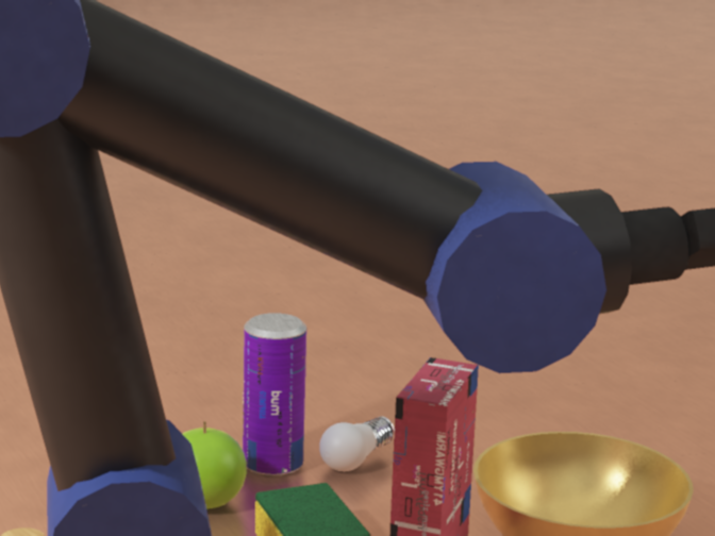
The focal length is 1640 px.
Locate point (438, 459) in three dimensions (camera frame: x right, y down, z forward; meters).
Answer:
(0.057, 0.134, 1.151)

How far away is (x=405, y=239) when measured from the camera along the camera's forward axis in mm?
945

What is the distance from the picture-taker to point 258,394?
1.39 meters

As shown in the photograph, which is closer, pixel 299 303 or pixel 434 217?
pixel 434 217

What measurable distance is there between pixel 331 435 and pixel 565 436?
0.658 ft

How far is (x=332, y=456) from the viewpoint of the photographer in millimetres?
1409

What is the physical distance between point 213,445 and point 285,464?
3.90 inches

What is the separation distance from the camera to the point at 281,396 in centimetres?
138.5

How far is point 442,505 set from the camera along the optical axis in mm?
1161

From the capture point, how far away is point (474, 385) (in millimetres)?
1204

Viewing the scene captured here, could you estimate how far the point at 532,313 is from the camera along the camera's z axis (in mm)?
949

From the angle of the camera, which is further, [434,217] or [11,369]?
[11,369]

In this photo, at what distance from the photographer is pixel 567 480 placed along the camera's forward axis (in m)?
1.36

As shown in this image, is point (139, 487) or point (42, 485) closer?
point (139, 487)

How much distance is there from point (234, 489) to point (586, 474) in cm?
29.2

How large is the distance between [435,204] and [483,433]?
60.2cm

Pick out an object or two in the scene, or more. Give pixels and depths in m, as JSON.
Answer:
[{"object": "can", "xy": [273, 394], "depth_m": 1.384}, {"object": "bulb", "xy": [353, 442], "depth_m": 1.408}]

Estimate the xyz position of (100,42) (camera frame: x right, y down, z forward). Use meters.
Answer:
(-0.142, -0.125, 0.907)
